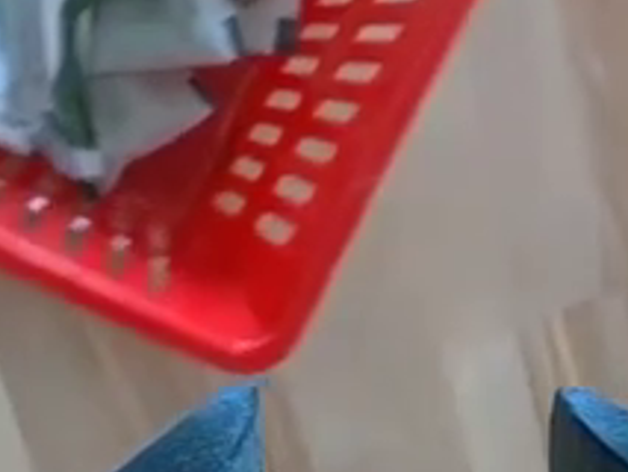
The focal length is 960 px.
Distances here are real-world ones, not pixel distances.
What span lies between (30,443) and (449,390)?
89 mm

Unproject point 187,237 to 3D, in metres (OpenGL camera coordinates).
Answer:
(-0.023, 0.000, -0.176)

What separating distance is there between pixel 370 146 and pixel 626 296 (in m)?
0.103

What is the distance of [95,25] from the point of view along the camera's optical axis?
168 millimetres

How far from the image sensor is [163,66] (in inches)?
6.69

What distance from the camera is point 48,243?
0.450 ft

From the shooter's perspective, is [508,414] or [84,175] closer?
[84,175]

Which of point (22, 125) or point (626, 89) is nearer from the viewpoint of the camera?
point (22, 125)

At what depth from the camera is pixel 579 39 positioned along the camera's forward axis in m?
0.207

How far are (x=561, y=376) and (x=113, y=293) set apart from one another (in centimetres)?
11.9

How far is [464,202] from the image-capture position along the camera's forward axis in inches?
8.09

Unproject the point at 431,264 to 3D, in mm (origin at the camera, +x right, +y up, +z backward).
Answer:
(25, -6, -206)

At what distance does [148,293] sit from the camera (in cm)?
14.0

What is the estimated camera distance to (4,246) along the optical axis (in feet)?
0.428

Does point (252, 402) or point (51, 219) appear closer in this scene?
point (252, 402)

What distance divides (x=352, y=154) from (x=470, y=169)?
2.65 inches

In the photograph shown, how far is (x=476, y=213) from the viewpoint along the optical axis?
0.677ft
